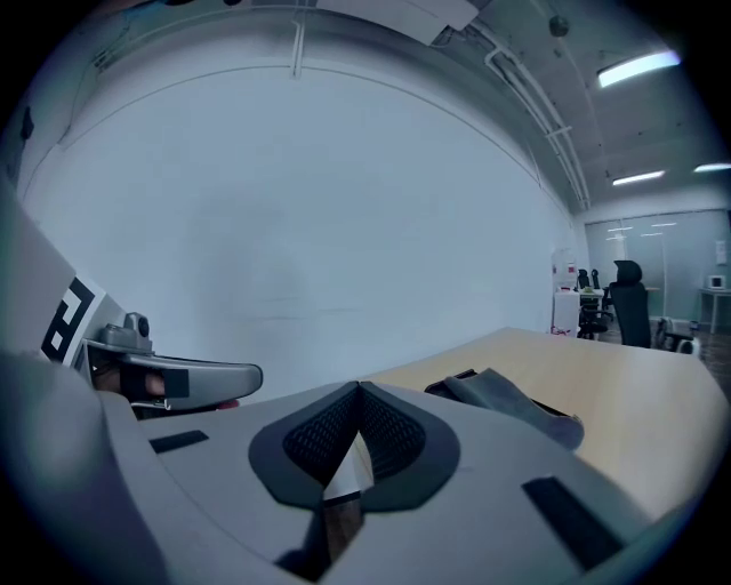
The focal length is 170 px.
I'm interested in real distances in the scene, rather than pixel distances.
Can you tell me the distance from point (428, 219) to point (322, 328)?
1.779ft

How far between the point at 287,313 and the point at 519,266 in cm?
130.9

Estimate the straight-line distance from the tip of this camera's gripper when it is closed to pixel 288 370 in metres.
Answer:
0.422

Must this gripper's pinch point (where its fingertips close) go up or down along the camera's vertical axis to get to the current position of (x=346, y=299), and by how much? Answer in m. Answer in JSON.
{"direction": "up", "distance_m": 0.034}

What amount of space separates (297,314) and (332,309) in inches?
3.89

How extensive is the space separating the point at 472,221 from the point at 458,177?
0.227 m

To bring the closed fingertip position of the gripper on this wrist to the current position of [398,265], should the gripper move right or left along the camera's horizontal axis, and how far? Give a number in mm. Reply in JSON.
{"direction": "right", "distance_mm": 115}

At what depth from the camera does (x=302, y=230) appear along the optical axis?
448 millimetres

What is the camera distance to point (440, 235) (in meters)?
0.629

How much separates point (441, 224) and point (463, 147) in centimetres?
60.1

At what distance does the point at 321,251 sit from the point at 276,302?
183 millimetres

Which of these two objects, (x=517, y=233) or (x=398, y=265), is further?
(x=517, y=233)

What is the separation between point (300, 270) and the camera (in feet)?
1.472

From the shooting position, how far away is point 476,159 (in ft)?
2.499

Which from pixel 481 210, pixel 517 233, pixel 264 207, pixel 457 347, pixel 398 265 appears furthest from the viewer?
pixel 517 233

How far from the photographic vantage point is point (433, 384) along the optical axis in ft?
0.987

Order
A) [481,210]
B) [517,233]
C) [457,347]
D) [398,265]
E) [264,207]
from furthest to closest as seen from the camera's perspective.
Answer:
[517,233] > [481,210] > [457,347] > [398,265] > [264,207]

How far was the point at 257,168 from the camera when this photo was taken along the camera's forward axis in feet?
1.290

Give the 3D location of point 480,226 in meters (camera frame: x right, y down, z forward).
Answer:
(0.570, -0.331, 0.731)

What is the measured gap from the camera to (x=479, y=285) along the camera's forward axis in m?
0.720

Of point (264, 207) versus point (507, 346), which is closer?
point (264, 207)

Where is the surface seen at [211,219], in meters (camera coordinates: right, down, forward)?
(-0.417, -0.200, 0.356)

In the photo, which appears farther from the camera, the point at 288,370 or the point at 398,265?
the point at 398,265

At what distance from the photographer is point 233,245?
382 millimetres

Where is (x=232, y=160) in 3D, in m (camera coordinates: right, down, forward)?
(-0.398, -0.399, 0.363)

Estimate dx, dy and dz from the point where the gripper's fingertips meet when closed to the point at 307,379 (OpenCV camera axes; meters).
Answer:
(-0.158, 0.196, 0.348)

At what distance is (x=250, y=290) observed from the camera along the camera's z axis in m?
0.402
